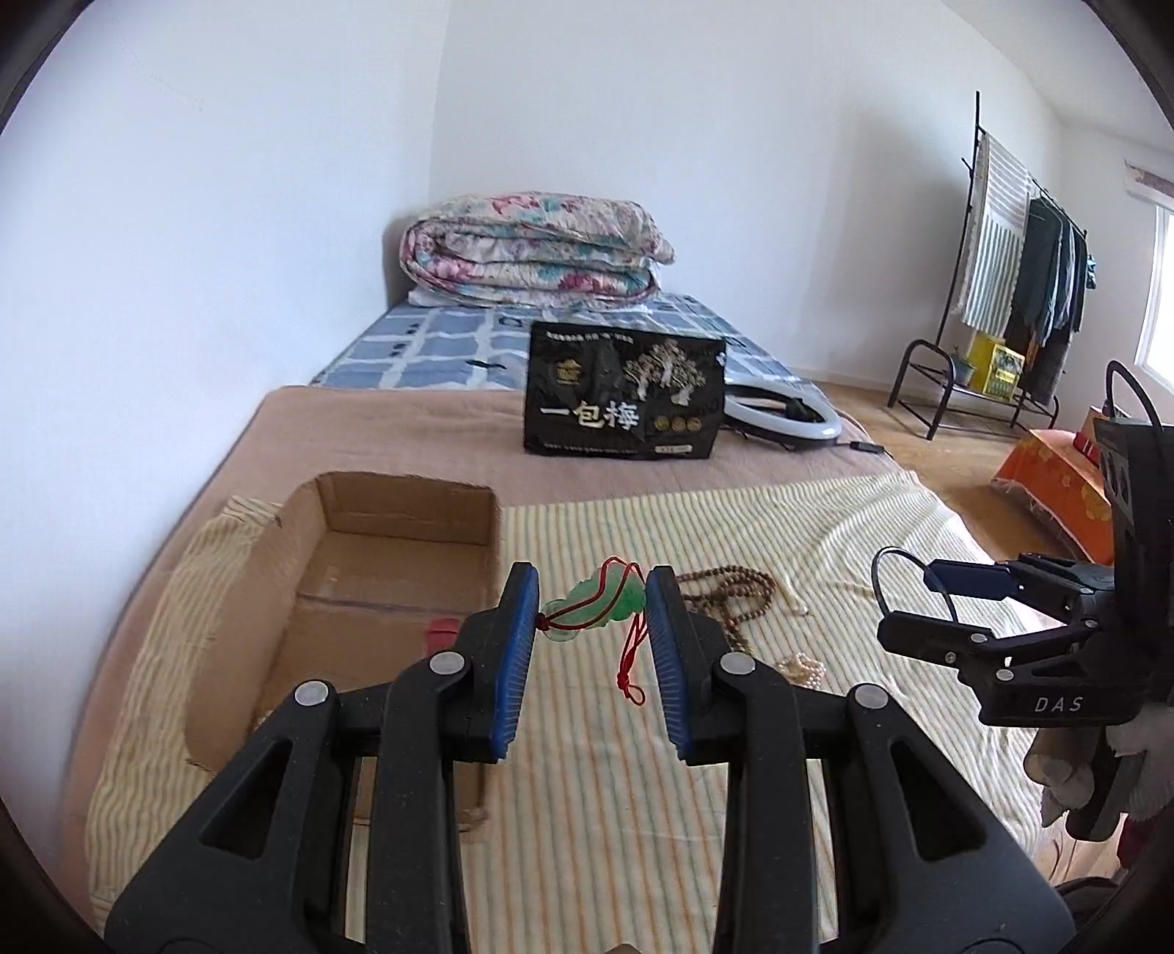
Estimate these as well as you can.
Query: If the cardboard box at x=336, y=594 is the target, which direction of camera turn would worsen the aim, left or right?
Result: right
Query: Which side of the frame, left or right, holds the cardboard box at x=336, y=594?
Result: left
